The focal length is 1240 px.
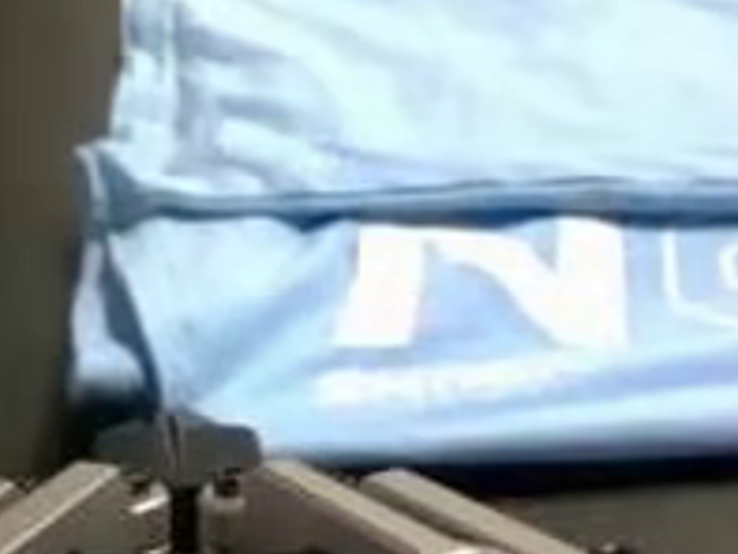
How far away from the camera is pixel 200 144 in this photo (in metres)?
0.31

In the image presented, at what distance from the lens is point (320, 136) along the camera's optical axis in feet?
1.06

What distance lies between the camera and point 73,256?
0.972ft

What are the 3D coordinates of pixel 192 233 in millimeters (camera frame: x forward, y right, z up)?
(284, -41, 10)

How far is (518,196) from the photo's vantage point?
0.998 feet

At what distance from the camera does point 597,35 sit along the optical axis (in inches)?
15.09

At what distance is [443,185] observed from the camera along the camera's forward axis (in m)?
0.30

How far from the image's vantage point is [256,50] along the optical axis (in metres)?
0.35

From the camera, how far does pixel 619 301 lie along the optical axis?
0.28m

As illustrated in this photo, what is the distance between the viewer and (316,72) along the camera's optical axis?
0.35 metres

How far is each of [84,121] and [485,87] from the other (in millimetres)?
113

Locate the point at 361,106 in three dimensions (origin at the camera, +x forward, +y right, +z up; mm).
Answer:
(338, -3, 46)

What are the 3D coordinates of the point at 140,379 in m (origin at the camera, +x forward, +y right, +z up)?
(0.266, -0.050, -0.022)
